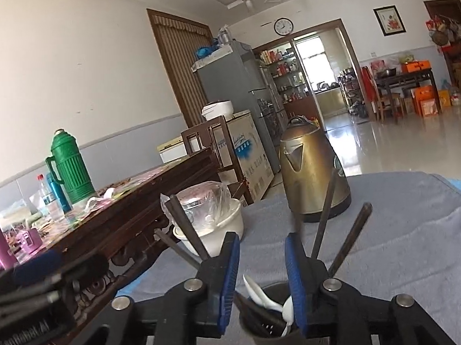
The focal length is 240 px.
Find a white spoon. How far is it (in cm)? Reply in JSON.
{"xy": [254, 290], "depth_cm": 20.7}
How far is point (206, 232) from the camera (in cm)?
46.9
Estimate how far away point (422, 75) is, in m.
2.807
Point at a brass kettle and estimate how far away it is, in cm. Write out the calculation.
Location: (309, 157)
Endpoints: (281, 175), (338, 160)
Size in pixels = sqrt((338 - 281)^2 + (175 - 160)^2) = 59 px
Real size ≈ 12.5 cm
Depth = focal length * real size / size in pixels = 240 * 12.5 / 59 = 50.8 cm
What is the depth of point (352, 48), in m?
3.518
